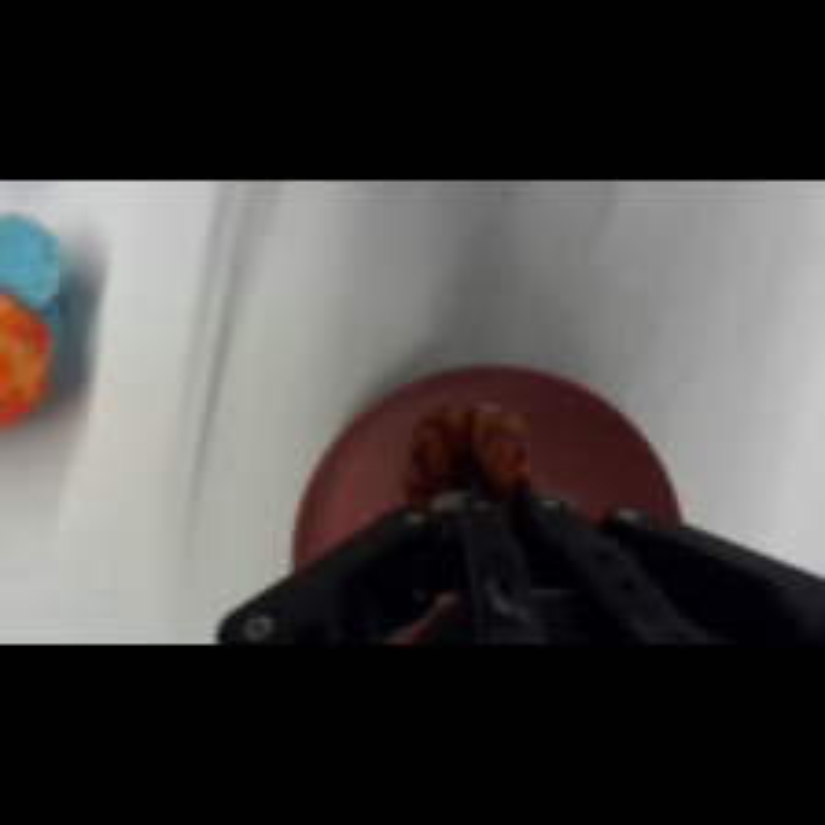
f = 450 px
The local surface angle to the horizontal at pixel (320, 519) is 61°.
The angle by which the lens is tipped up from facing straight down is 3°.
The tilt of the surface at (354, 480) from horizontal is 43°.
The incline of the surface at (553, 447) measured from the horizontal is 47°.
